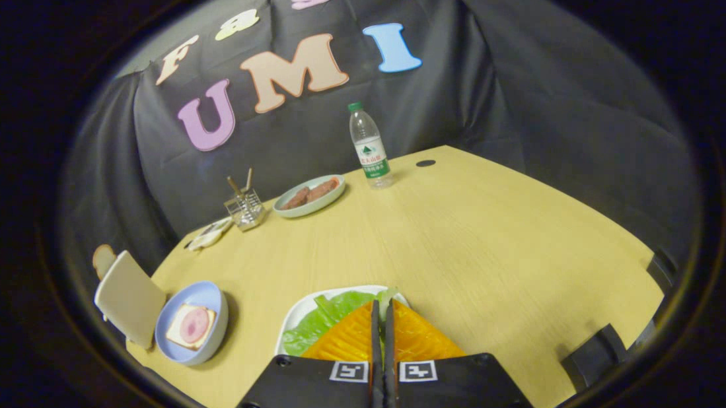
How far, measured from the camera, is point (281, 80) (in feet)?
2.304

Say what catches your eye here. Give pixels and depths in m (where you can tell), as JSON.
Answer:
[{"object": "small white dish", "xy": [209, 236], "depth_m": 0.599}, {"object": "wooden table", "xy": [488, 250], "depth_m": 0.237}, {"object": "clear utensil holder", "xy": [244, 208]}, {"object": "blue dish", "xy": [213, 303], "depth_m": 0.272}, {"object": "black block", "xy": [596, 355]}, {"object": "leafy greens", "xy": [325, 320]}]

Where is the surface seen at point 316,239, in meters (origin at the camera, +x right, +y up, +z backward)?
(-0.091, -0.078, -0.406)

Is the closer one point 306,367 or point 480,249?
point 306,367

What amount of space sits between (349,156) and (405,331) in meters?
0.832

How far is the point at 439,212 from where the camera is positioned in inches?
14.29

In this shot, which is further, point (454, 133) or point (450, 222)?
point (454, 133)

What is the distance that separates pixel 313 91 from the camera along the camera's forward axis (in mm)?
742

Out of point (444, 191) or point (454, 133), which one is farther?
point (454, 133)

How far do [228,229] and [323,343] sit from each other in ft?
2.338

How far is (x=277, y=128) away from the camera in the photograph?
79.7 cm

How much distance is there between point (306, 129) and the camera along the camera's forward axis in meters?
0.809

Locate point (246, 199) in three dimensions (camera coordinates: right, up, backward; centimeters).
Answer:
(-34.5, 2.3, -57.8)

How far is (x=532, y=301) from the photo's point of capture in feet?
0.470

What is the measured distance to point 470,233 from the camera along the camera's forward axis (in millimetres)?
283

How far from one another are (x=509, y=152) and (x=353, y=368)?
3.303ft

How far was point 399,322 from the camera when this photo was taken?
0.352 ft

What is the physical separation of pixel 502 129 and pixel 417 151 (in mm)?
402
